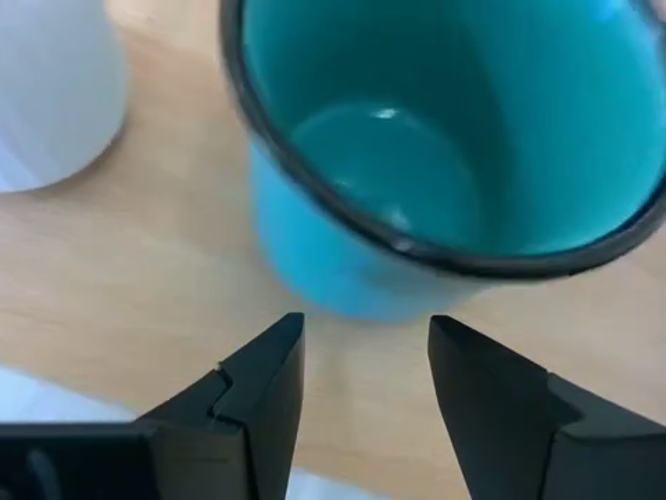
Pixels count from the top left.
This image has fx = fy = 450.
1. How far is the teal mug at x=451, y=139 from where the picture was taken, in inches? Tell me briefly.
In camera coordinates, the teal mug at x=451, y=139 has a depth of 6.7 in.
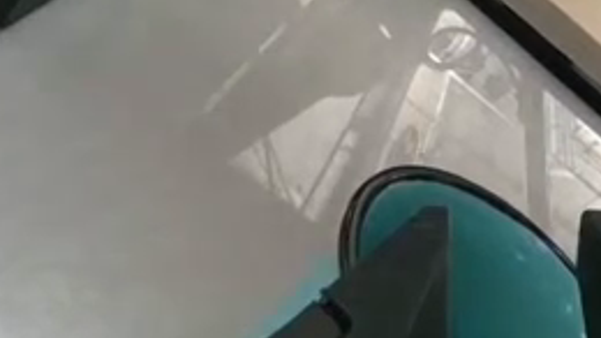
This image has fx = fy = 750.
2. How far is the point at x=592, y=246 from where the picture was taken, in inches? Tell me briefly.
In camera coordinates, the point at x=592, y=246 has a depth of 3.6 in.
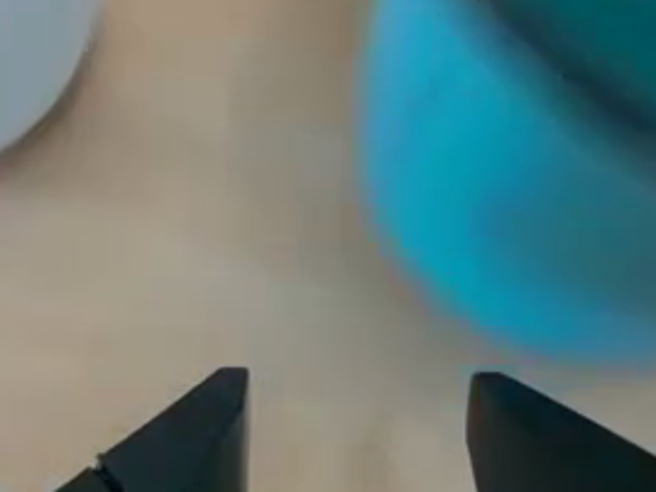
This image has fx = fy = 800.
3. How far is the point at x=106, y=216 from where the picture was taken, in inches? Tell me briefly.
In camera coordinates, the point at x=106, y=216 has a depth of 6.7 in.
